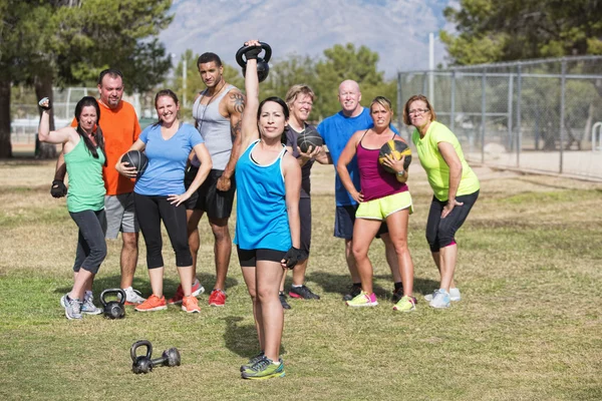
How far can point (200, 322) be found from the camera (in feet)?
43.4

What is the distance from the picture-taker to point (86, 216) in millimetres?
13440

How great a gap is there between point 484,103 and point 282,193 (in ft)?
103

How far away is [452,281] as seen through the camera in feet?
49.0

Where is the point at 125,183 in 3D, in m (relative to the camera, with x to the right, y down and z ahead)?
(-1.68, -0.16, 14.21)

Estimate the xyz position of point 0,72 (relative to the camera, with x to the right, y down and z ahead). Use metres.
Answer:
(-10.62, -4.52, 52.41)

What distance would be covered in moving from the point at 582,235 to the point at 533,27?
4714cm

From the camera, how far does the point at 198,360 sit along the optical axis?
36.5 feet

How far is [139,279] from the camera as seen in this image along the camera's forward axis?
55.0ft

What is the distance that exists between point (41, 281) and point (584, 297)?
19.3 ft

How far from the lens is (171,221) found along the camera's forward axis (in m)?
13.6

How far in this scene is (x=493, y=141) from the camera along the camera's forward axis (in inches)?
1775

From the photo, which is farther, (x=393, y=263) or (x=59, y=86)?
(x=59, y=86)

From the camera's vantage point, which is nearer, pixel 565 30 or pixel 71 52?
pixel 71 52

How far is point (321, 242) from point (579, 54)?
48452mm

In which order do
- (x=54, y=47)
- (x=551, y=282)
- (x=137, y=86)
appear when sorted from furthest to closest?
(x=137, y=86) > (x=54, y=47) > (x=551, y=282)

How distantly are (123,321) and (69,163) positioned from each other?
1.52 meters

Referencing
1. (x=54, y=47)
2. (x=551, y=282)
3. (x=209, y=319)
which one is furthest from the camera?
(x=54, y=47)

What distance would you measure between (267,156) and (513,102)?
35967 millimetres

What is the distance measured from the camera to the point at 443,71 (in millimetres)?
45495

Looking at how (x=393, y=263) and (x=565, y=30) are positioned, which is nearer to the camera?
(x=393, y=263)

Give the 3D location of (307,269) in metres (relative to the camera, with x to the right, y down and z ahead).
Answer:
(0.08, 0.83, 17.88)

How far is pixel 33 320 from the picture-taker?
43.3ft
